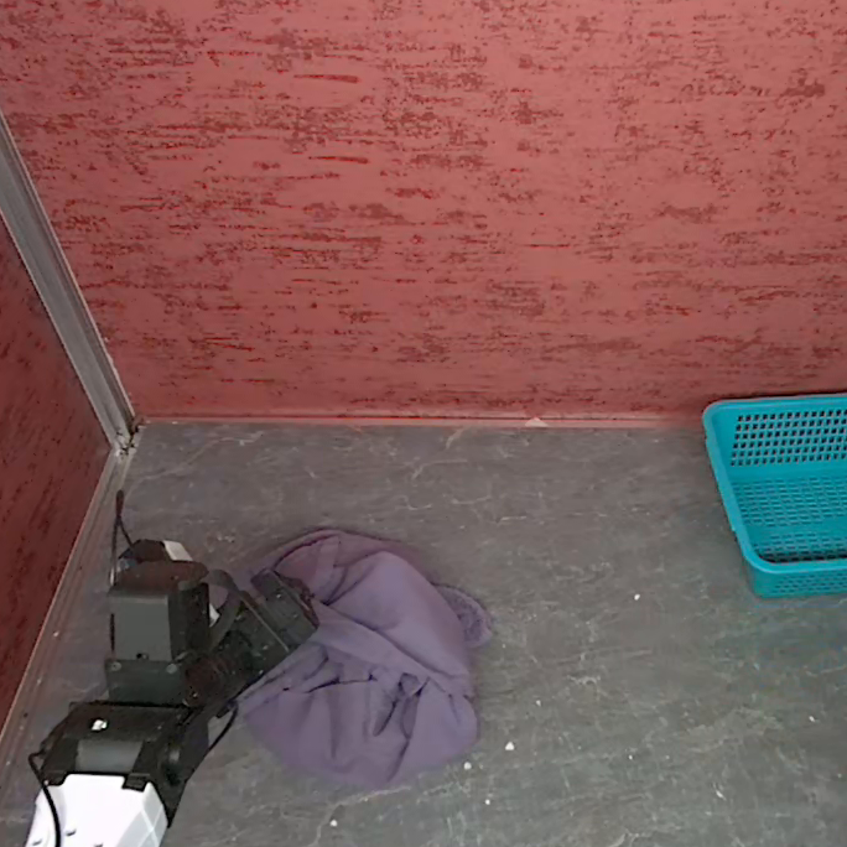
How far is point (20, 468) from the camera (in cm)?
103.7
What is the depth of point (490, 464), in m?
1.199
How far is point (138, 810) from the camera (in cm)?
51.9
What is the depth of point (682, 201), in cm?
100.0
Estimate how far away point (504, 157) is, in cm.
96.1
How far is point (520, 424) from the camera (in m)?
1.260
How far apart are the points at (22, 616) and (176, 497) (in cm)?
22.8
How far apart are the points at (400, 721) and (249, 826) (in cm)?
17.8
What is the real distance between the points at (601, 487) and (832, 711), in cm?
39.5
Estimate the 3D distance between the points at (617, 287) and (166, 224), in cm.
53.2
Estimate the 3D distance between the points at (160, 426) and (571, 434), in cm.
57.1
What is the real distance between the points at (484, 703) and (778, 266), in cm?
61.7
